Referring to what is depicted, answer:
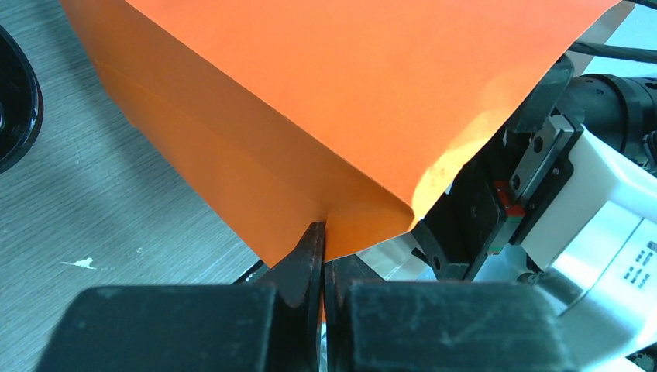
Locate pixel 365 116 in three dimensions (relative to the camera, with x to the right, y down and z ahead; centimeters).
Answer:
(1.1, -2.1, 9.8)

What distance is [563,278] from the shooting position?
83 millimetres

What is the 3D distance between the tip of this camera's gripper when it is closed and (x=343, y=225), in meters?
0.037

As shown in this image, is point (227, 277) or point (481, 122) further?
point (227, 277)

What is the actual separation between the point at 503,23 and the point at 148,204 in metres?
0.288

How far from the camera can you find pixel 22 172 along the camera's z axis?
0.237 meters

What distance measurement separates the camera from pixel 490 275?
0.545 feet

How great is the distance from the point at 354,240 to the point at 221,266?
256mm

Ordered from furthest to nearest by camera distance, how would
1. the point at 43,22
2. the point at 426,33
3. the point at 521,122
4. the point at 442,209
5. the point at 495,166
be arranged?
the point at 43,22, the point at 442,209, the point at 495,166, the point at 521,122, the point at 426,33

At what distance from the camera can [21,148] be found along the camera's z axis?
0.152 metres

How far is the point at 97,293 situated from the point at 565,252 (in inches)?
3.97

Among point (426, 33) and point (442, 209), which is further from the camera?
point (442, 209)

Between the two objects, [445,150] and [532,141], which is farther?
[532,141]

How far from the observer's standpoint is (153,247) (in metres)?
0.292

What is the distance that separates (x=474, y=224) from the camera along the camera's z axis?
0.529 ft

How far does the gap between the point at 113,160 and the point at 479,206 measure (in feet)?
0.896

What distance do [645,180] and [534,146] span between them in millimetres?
36

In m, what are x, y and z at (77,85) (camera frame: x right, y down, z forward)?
(-0.192, -0.079, 0.254)

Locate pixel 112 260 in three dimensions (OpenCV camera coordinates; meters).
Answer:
(-0.178, 0.060, 0.273)

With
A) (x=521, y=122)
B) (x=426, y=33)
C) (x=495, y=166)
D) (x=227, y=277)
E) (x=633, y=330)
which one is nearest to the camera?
(x=633, y=330)

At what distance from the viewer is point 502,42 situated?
9.6cm

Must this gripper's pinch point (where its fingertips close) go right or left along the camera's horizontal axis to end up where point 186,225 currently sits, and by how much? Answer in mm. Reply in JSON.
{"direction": "left", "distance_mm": 128}

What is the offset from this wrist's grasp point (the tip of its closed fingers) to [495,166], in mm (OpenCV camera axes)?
(79, -28, 4)

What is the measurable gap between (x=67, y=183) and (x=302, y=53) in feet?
0.800

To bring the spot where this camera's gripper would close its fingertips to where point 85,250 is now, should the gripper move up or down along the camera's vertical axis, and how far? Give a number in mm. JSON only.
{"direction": "down", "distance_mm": 32}

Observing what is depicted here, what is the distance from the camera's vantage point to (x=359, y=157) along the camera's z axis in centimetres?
9.6

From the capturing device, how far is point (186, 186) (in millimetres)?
306
